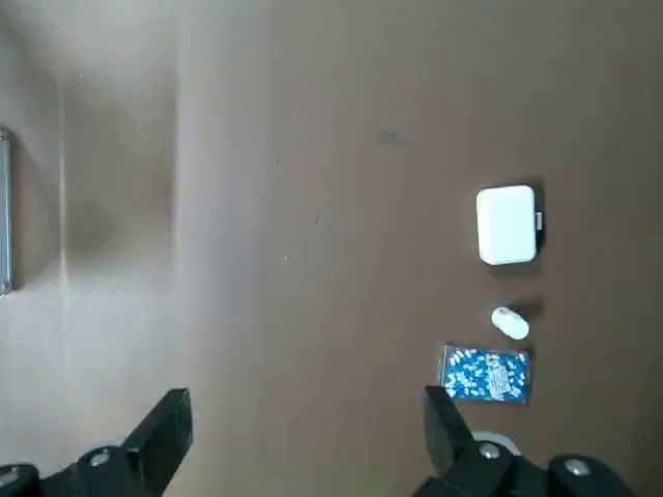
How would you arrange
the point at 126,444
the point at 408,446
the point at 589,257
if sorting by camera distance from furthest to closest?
1. the point at 408,446
2. the point at 589,257
3. the point at 126,444

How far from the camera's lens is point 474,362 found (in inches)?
24.18

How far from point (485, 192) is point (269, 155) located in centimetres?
31.1

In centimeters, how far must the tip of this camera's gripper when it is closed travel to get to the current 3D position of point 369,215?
44.9

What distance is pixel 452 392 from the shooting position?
62.1cm

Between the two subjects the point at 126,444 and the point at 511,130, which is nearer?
the point at 126,444

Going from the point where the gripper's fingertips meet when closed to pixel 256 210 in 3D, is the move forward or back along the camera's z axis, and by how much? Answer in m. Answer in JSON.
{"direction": "forward", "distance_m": 0.430}

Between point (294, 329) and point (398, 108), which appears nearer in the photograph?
point (398, 108)

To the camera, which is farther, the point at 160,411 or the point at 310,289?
the point at 310,289

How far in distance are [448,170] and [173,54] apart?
420 mm

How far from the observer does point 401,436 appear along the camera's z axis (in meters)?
0.64

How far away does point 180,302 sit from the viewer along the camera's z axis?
0.60 meters

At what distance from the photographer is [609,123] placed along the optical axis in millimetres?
571

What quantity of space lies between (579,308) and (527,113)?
303mm

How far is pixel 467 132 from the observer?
0.57 meters

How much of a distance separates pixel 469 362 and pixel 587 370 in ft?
0.62

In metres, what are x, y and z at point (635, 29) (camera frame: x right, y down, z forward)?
(0.419, -0.306, 0.553)

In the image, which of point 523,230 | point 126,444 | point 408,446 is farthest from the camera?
point 408,446

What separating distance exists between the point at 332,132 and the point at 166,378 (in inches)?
17.82

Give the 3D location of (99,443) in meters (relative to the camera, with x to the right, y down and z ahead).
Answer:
(-0.373, 0.310, 0.637)

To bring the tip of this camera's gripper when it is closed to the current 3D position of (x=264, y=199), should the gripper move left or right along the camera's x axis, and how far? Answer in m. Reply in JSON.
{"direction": "left", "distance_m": 0.090}

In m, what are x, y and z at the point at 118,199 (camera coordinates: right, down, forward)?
(-0.313, -0.075, 0.583)

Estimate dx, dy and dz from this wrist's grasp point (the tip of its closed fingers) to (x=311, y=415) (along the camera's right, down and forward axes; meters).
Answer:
(-0.025, 0.206, 0.475)

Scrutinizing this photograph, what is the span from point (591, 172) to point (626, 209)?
7.9 centimetres

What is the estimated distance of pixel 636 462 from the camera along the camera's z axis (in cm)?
64.4

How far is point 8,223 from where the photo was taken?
22.76 inches

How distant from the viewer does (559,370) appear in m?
0.62
